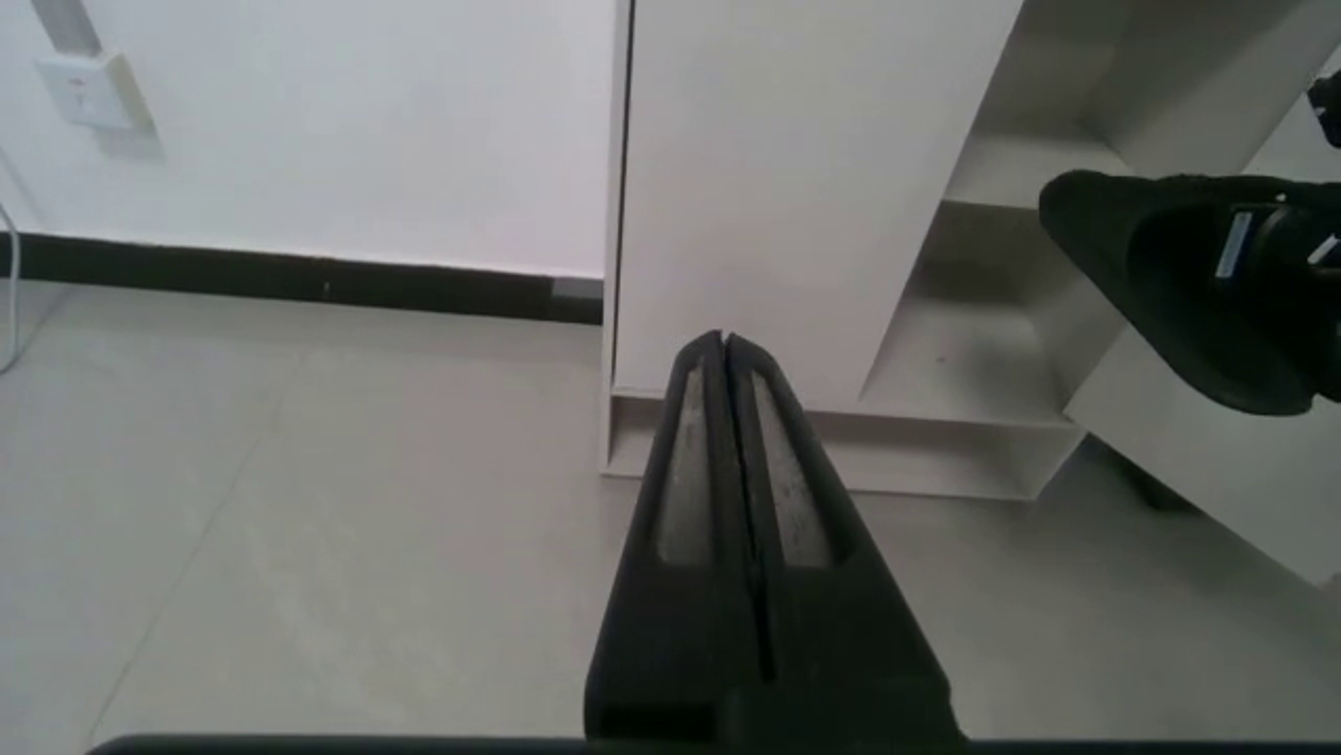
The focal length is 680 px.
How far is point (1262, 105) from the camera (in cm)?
41.5
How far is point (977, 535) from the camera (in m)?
0.655
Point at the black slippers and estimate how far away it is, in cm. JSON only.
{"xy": [1195, 273], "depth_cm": 29.5}
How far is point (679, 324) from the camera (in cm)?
50.9
